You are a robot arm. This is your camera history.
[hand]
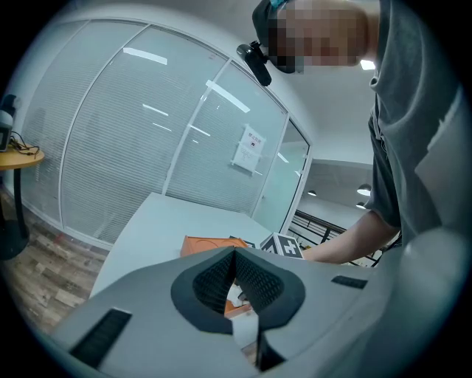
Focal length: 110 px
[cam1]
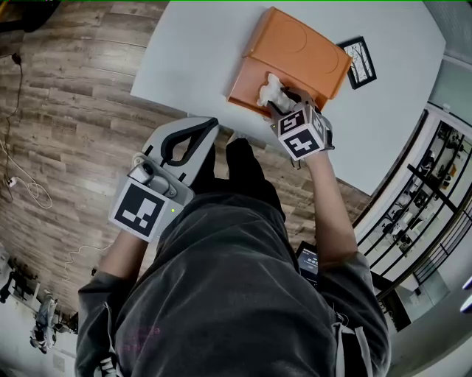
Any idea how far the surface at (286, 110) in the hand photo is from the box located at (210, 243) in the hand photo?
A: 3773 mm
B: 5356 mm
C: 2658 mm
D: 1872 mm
D
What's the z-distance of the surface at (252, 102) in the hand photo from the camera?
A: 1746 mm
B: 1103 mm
B
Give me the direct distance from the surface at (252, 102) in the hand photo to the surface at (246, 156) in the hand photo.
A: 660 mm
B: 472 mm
A
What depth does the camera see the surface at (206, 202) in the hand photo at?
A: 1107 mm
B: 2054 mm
A
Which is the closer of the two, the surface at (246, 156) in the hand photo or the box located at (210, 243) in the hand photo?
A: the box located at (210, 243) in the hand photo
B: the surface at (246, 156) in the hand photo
A
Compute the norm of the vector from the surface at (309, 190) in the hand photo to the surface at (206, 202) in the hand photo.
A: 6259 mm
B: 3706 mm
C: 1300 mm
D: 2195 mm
A
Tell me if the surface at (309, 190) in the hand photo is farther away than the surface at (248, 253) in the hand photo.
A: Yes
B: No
A
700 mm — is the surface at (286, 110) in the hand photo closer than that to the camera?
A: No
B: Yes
A
